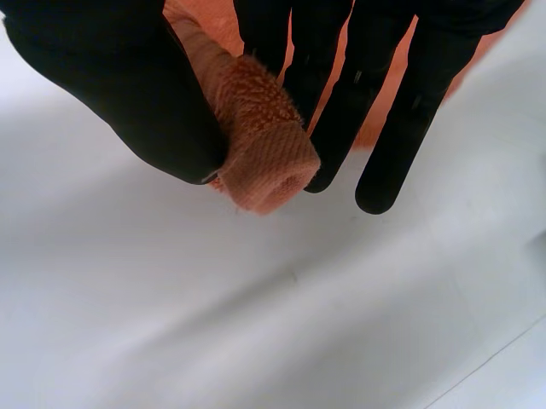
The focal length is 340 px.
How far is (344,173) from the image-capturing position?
23.6cm
